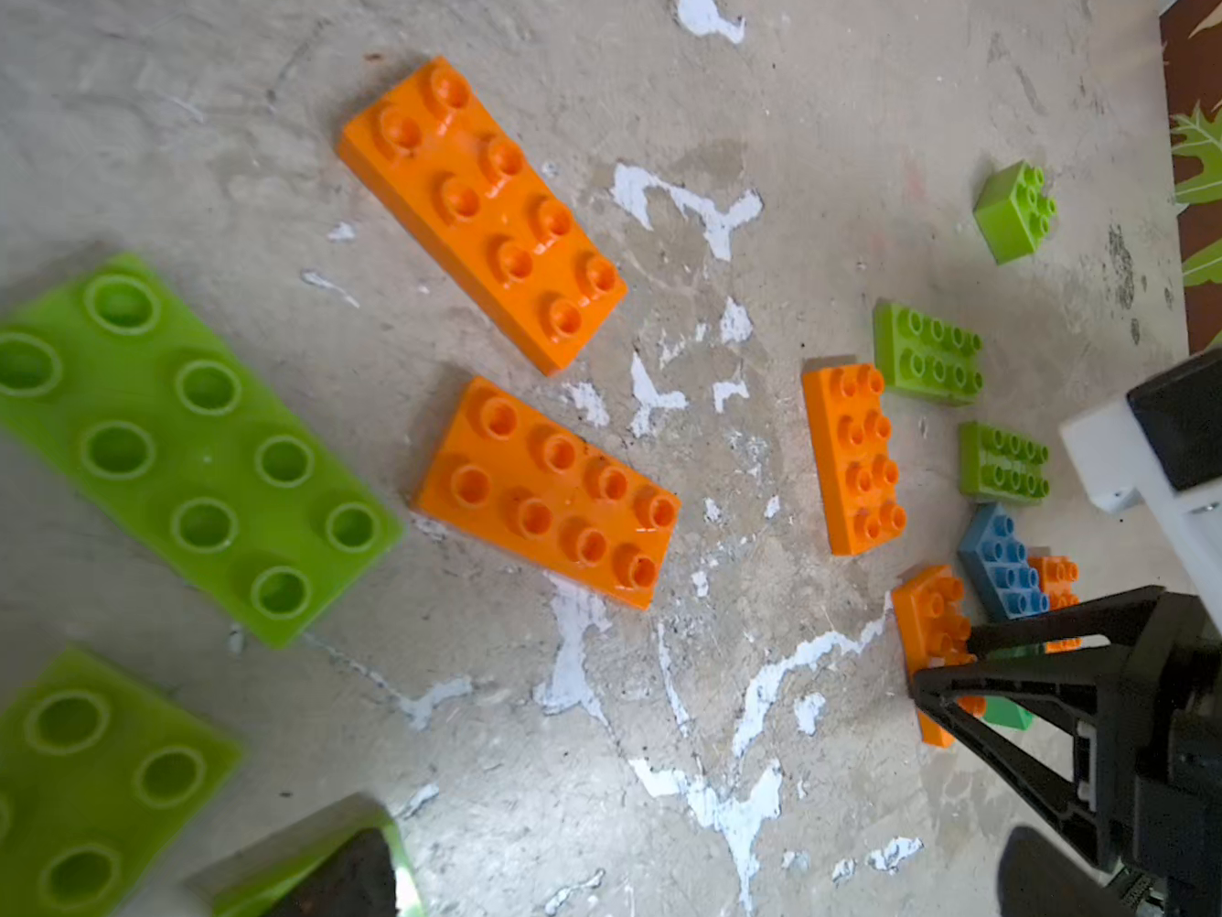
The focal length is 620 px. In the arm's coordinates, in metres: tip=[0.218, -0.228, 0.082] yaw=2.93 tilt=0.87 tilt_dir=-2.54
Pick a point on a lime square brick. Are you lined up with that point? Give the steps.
Lime square brick: pixel (926, 352)
Going straight down, the gripper lands at: (516, 766)
Gap right in the picture ≈ 0.170 m
Gap up in the picture ≈ 0.134 m
Picture right, in the arm's axes = (cos(yaw), sin(yaw)) = (cos(2.93), sin(2.93)) = (-0.978, 0.210)
Picture up, in the arm's axes = (-sin(yaw), cos(yaw)) = (-0.210, -0.978)
Move = gap right · picture right + gap up · picture up = 0.170 · (-0.978, 0.210) + 0.134 · (-0.210, -0.978) = (-0.194, -0.095) m
Goal = tip + move = (0.218, -0.228) + (-0.194, -0.095) = (0.024, -0.323) m
Distance to move = √((-0.194)² + (-0.095)²) = 0.216 m
Lined up (within 0.02 m)? 0.216 ≥ 0.02, so no
